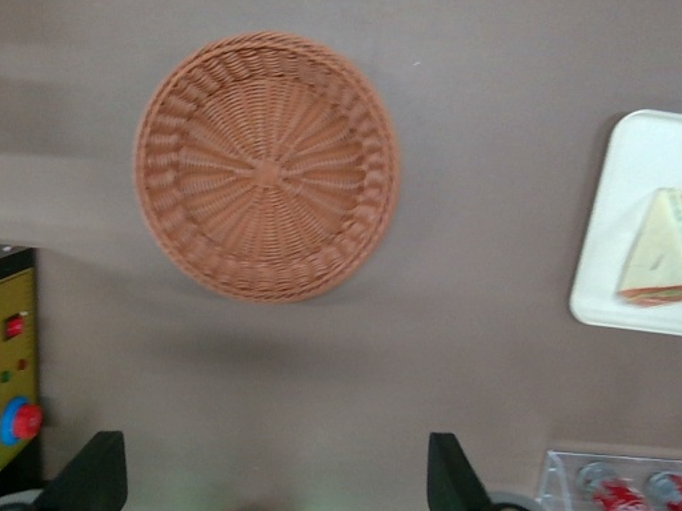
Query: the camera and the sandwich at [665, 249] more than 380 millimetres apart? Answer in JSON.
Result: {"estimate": true}
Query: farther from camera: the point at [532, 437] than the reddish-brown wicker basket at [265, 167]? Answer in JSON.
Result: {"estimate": true}
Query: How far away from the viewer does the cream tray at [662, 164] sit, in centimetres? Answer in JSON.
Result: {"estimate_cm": 64}
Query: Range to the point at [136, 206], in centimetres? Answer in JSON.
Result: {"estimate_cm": 62}
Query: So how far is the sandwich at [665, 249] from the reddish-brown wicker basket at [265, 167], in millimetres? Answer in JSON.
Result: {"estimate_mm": 499}
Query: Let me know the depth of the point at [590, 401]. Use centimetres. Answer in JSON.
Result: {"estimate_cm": 70}
